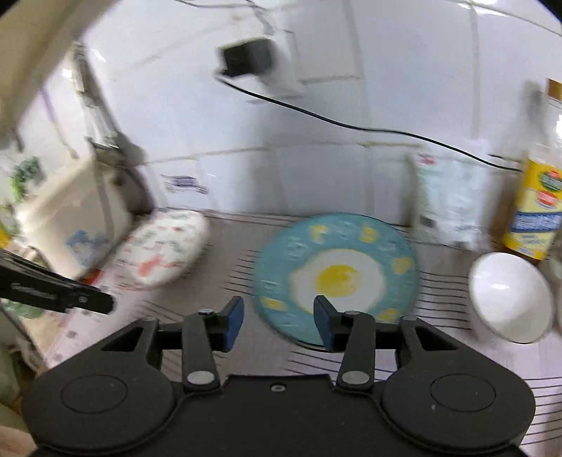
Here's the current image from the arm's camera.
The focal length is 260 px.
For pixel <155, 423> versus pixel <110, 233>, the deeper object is pixel <110, 233>.
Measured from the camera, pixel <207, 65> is 312 millimetres away.
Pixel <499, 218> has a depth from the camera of 290 millimetres.
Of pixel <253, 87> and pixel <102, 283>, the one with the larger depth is pixel <102, 283>.
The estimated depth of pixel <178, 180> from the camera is 506 millimetres.
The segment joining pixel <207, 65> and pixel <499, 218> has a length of 495 millimetres.
